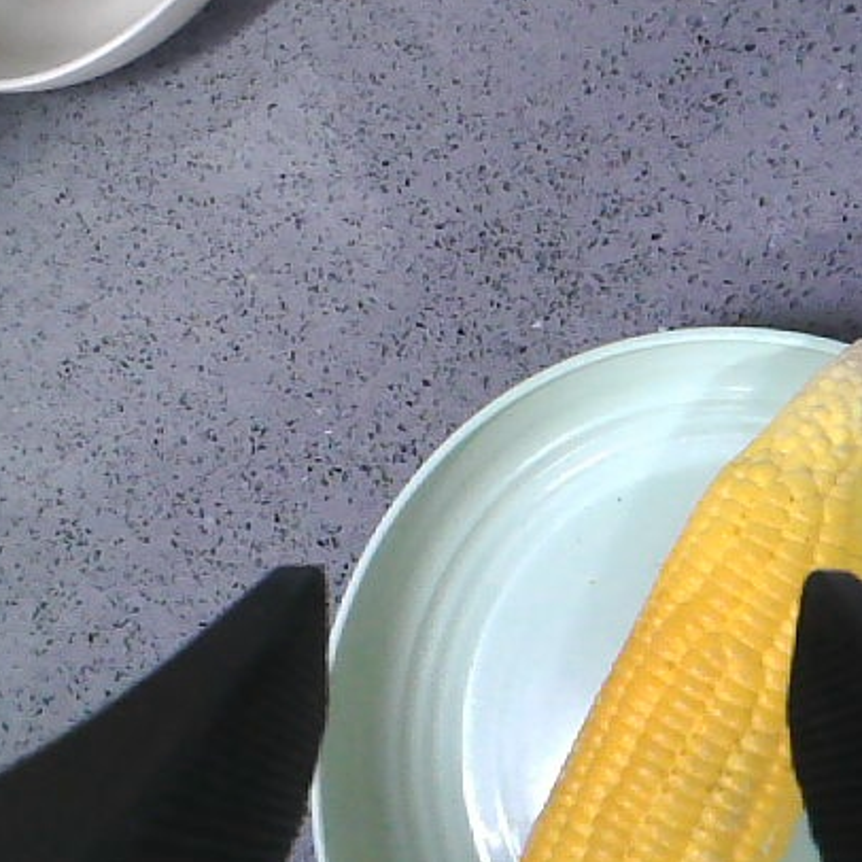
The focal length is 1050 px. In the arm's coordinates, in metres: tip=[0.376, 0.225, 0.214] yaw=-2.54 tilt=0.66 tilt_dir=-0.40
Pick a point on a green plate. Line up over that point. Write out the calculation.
Green plate: pixel (504, 576)
Spot straight below the gripper: (739, 622)
Offset right in the image ≈ -0.068 m
Offset up in the image ≈ 0.008 m
Image right, in the arm's axes = (cos(yaw), sin(yaw)) = (cos(-2.54), sin(-2.54)) = (-0.824, -0.566)
Image up, in the arm's axes = (-sin(yaw), cos(yaw)) = (0.566, -0.824)
Move = offset right × image right + offset up × image up = -0.068 × (-0.824, -0.566) + 0.008 × (0.566, -0.824) = (0.061, 0.032) m
New position = tip + move = (0.376, 0.225) + (0.061, 0.032) = (0.437, 0.257) m
Length of the move = √(0.061² + 0.032²) = 0.069 m
Already lined up (within 0.02 m)? 0.069 ≥ 0.02, so no
